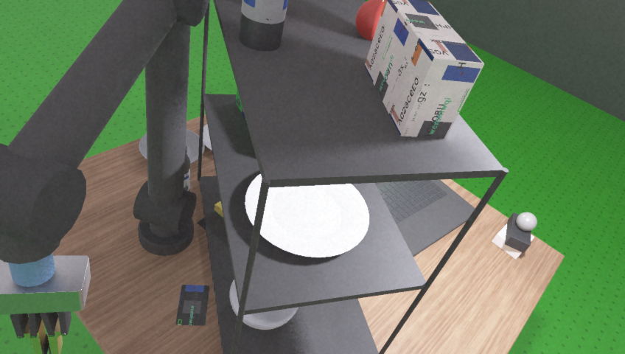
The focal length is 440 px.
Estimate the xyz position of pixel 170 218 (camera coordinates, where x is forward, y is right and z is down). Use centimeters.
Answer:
(84.3, -27.3, 8.0)

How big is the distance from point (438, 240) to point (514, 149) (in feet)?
6.118

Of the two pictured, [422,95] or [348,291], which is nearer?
[422,95]

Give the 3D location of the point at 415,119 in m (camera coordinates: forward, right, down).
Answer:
(0.505, 0.119, -0.067)

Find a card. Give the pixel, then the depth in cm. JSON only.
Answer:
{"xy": [192, 305], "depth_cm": 84.0}

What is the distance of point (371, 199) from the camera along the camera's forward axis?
0.788m

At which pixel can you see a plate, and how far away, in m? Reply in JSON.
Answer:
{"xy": [311, 217], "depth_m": 0.719}

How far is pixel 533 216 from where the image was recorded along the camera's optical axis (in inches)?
42.45

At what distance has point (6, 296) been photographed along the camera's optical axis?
492 mm

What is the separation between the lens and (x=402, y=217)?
3.681 feet

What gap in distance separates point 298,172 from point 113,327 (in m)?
0.557

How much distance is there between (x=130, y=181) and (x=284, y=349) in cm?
54.5

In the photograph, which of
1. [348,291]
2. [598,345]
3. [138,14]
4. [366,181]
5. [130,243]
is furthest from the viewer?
[598,345]

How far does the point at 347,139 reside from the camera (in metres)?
0.493

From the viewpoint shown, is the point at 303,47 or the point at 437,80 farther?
the point at 303,47

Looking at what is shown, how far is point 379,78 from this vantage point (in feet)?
1.907

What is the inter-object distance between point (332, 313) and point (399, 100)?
51.2 cm

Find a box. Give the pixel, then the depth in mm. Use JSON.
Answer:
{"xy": [517, 235], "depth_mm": 1084}

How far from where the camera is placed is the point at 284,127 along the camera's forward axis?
484mm

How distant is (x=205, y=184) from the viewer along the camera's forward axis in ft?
3.493
